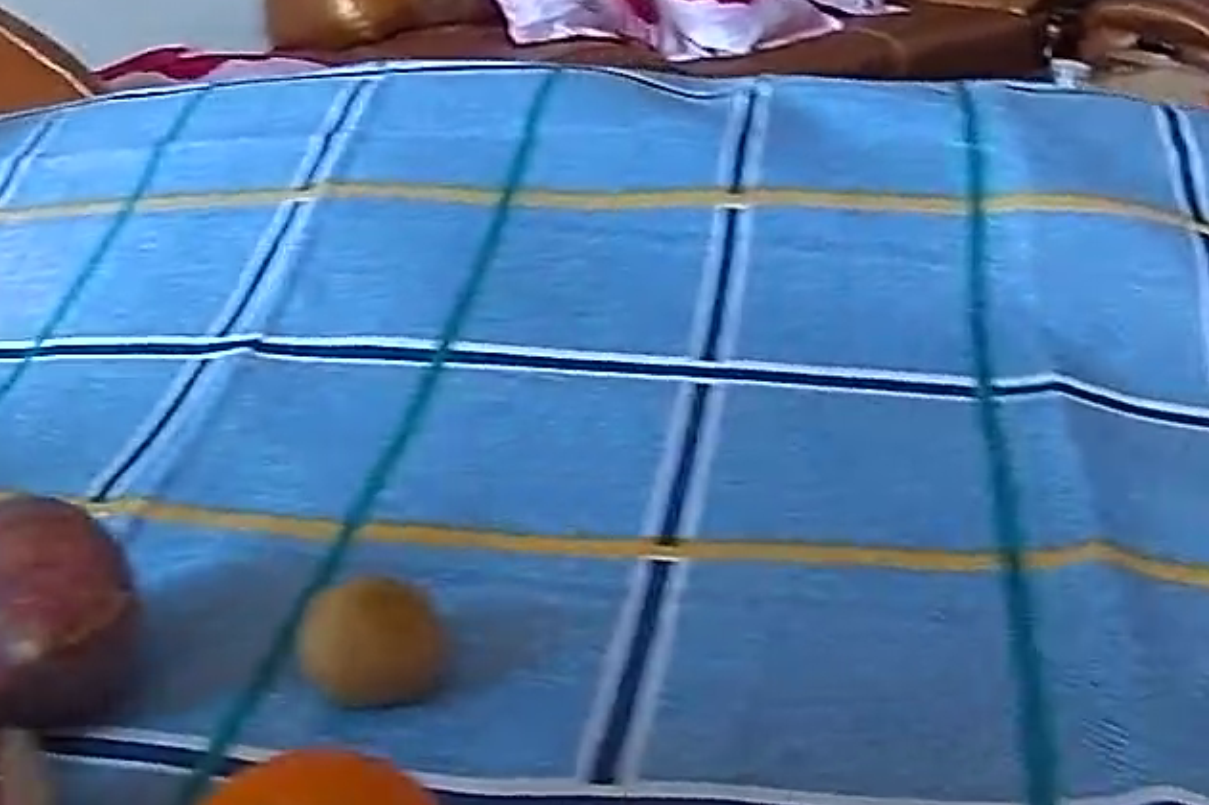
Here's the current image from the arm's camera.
Prompt: After turning this image 90 degrees to the right, is the small tan round fruit at 374,648 in the top or bottom half?
Response: Top.

Prompt: Split the photo with one vertical cut so the small tan round fruit at 374,648 and the whole dark red fruit at 33,621 land in different parts: is the whole dark red fruit at 33,621 in the right or left part?
Response: Left.

Prompt: Which half of the photo could be discarded by mistake without losing the whole dark red fruit at 33,621, right or left?
Response: Right.

